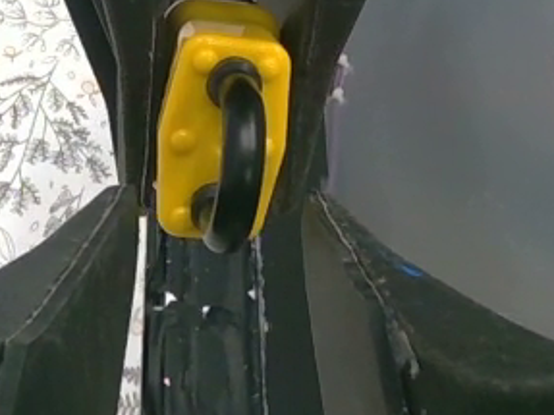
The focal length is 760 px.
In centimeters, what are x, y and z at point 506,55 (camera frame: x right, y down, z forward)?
(23.0, -15.3, 76.0)

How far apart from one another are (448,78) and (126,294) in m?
0.606

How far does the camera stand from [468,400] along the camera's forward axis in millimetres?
52

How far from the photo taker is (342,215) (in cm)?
12.8

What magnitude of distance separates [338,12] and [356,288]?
0.272 feet

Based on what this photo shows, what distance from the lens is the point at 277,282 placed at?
0.495 meters

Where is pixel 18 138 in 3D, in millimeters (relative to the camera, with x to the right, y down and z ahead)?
(-155, -41, 444)

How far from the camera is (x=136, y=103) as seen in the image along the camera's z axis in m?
0.161

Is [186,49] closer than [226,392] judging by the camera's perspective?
Yes

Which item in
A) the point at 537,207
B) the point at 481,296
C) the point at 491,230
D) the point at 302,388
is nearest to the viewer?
the point at 302,388

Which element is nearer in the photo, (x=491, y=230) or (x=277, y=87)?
(x=277, y=87)

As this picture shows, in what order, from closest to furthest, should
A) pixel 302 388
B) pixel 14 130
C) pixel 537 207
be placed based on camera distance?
pixel 14 130, pixel 302 388, pixel 537 207

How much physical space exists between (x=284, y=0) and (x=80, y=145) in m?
0.315

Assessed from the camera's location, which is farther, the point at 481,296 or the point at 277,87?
the point at 481,296

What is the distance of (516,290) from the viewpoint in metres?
0.617

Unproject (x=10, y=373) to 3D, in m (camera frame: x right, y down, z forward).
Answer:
(-0.023, 0.014, 0.066)

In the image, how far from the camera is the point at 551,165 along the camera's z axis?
716 millimetres

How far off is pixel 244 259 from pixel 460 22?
38.8 cm

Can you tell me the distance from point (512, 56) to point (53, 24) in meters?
0.475

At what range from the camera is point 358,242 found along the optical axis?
0.373 feet

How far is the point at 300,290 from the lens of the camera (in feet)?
1.649

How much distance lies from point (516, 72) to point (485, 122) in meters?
0.099

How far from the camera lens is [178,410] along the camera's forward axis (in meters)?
0.431
